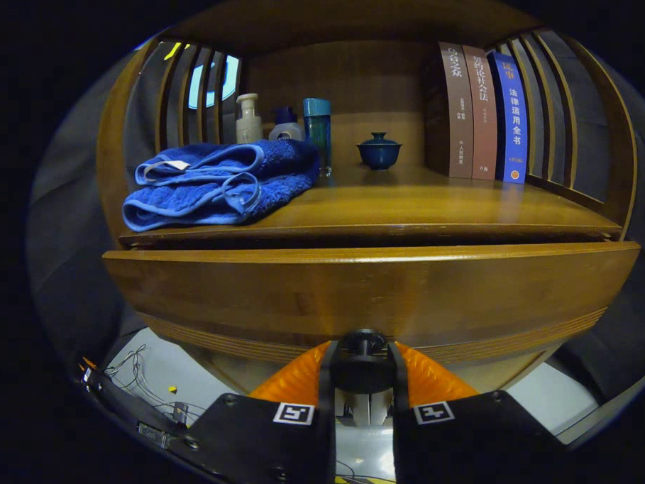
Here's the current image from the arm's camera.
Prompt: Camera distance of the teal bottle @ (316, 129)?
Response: The depth is 11.8 inches.

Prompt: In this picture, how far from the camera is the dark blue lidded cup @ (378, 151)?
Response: I'd estimate 12.4 inches.

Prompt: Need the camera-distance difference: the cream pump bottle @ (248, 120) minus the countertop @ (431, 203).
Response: Just about 6.2 inches.

